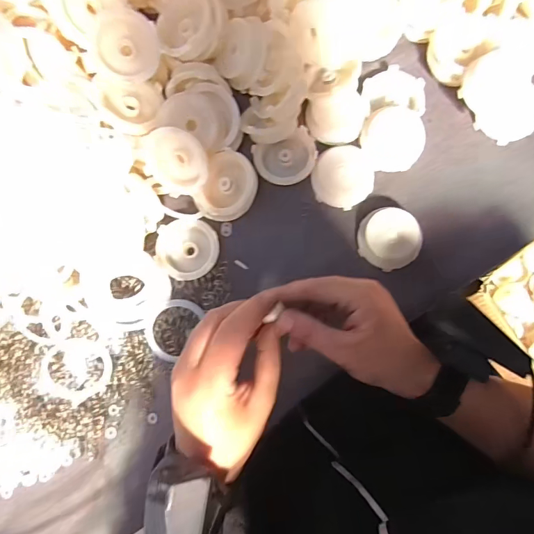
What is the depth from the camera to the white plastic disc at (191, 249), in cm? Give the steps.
Opposite edges: (154, 249), (219, 249)
Physical size across the view ≈ 5.7 cm
Size in the image = 219 - 154 = 65 px
Focal length ≈ 390 px
Depth = focal length · physical size / size in the image = 390 · 5.7 / 65 = 34.2 cm
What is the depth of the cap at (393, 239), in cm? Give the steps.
Opposite edges: (356, 239), (422, 239)
Physical size across the view ≈ 5.7 cm
Size in the image = 422 - 356 = 66 px
Depth = focal length · physical size / size in the image = 390 · 5.7 / 66 = 33.7 cm
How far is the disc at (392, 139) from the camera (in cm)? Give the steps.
Opposite edges: (392, 105), (392, 173)
Physical size across the view ≈ 6.0 cm
Size in the image = 173 - 105 = 68 px
Depth = focal length · physical size / size in the image = 390 · 6.0 / 68 = 34.4 cm
